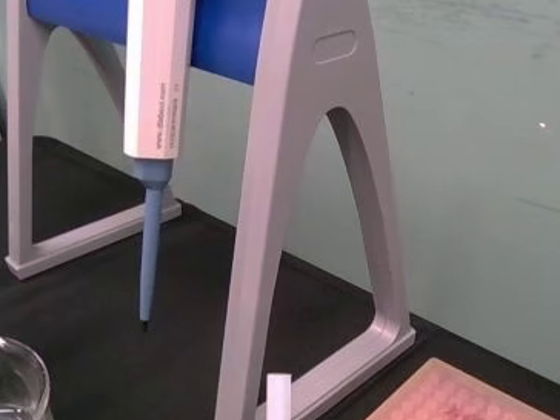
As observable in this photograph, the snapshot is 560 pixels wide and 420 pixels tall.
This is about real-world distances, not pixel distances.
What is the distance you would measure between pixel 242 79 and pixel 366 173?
0.08 meters

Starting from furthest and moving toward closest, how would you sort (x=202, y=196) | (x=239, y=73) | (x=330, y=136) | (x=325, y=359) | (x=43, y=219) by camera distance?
(x=202, y=196) → (x=330, y=136) → (x=43, y=219) → (x=325, y=359) → (x=239, y=73)

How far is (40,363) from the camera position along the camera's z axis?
0.812 feet

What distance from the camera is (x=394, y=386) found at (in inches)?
15.07

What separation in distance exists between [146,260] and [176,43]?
0.12 m

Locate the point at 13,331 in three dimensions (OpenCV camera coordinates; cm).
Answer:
(-20.0, 9.2, 45.3)

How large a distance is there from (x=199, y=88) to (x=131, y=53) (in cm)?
66.7

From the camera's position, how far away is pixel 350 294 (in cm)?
47.4

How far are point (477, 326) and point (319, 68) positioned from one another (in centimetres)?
59.3

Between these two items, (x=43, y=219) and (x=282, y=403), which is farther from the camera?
(x=43, y=219)

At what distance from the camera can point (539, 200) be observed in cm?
64.0

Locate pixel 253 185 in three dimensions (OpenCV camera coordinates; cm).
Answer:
(-1.2, -1.1, 28.0)

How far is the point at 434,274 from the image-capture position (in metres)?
0.78

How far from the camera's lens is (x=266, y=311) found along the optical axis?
29.6cm

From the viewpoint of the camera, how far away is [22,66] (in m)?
0.45

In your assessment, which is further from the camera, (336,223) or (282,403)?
(336,223)

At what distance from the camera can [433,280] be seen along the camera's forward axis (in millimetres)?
790

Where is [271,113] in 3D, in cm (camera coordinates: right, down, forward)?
(-0.3, -4.2, 26.7)

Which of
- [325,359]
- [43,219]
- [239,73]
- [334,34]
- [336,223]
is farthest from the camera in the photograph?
[336,223]

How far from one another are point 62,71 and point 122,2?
3.379 feet

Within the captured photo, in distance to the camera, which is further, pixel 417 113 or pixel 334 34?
pixel 417 113

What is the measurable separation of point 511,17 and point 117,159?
0.90 metres

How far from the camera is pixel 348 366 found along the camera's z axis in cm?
38.2
